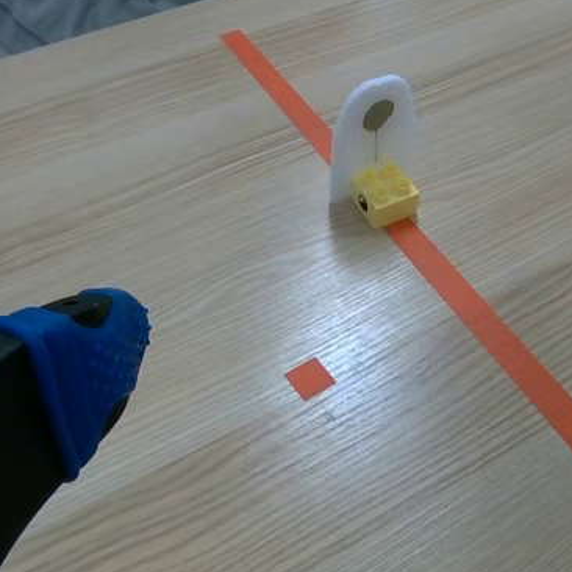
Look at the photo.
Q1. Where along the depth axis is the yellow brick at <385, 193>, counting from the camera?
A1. roughly 0.380 meters

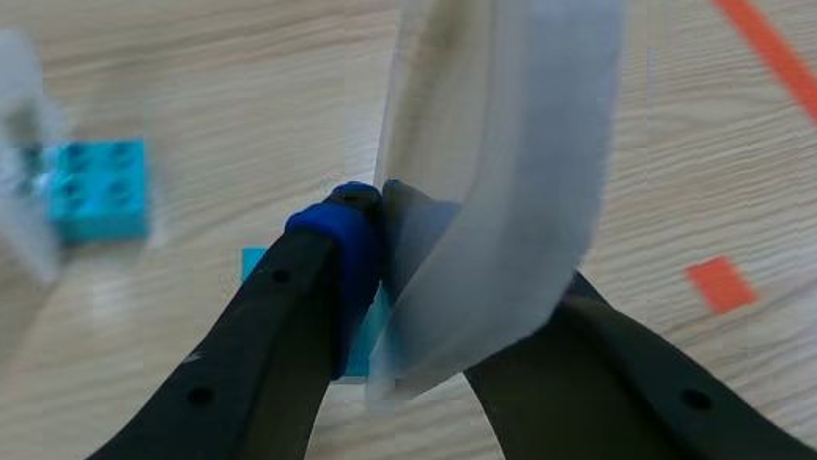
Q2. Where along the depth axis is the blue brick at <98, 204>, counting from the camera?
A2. roughly 0.228 meters

